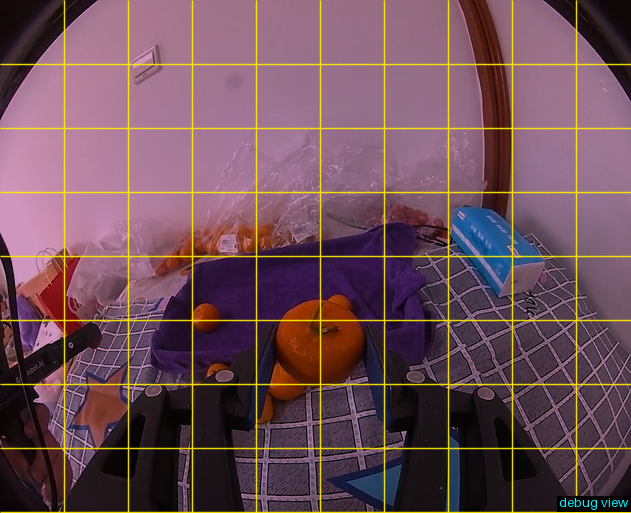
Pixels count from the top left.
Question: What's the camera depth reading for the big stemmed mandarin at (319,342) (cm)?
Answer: 10.0

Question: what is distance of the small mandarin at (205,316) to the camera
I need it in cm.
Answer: 29.9

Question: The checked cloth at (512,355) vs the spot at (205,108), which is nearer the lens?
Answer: checked cloth at (512,355)

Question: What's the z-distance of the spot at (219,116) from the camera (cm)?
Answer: 41.8

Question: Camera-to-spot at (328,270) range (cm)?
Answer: 37.8

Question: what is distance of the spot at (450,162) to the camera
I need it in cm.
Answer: 39.5

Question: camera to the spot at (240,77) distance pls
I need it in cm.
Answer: 37.1

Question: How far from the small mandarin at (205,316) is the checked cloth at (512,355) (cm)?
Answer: 38.2

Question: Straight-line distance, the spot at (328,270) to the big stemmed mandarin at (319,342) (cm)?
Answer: 28.0

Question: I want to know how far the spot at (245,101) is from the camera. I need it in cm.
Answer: 40.5

